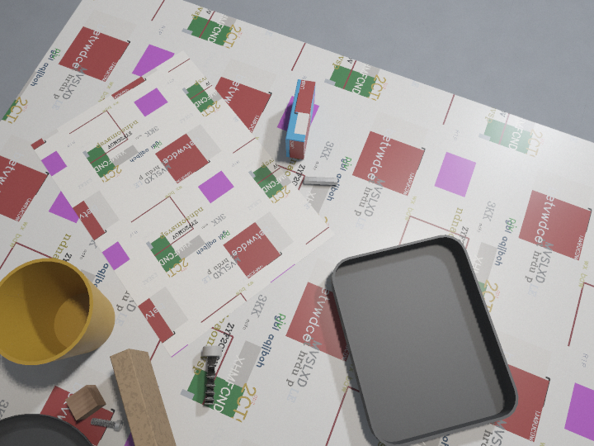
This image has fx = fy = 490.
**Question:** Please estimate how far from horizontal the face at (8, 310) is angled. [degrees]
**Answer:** 81 degrees

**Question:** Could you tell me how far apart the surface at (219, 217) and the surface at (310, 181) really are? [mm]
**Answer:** 108 mm

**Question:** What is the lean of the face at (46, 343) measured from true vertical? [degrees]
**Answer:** 9 degrees

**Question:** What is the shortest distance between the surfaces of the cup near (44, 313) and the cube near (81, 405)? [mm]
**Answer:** 29 mm

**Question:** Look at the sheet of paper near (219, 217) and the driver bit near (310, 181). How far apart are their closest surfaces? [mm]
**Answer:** 10 mm

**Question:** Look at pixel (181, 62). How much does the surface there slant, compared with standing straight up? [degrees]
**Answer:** 90 degrees

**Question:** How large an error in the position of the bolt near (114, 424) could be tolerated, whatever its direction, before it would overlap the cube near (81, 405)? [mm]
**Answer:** 4 mm

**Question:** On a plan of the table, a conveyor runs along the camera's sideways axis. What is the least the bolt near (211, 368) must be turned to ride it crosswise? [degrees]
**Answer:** 1 degree

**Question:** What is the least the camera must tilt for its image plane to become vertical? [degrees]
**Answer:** 72 degrees

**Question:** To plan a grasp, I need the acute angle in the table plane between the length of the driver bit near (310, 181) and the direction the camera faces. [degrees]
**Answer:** 86 degrees

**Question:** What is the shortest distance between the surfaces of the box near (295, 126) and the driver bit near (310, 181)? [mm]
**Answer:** 22 mm

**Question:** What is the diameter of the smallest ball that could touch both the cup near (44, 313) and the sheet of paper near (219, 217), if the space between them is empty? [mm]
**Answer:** 20 mm

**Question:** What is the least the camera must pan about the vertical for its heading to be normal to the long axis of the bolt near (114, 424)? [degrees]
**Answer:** 9 degrees

